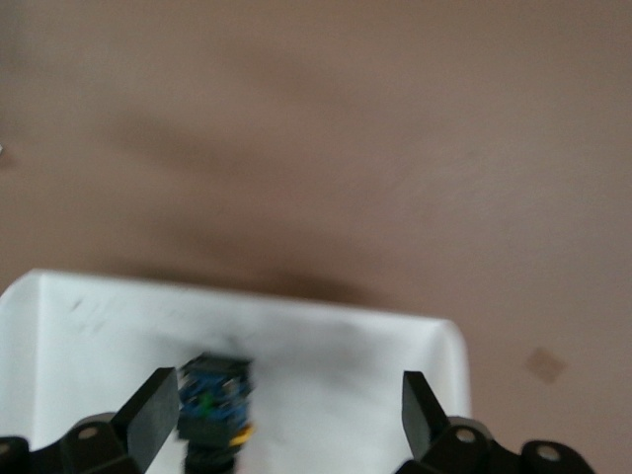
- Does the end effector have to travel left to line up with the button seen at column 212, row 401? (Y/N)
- Y
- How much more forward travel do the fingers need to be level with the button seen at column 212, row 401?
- 4.6 centimetres
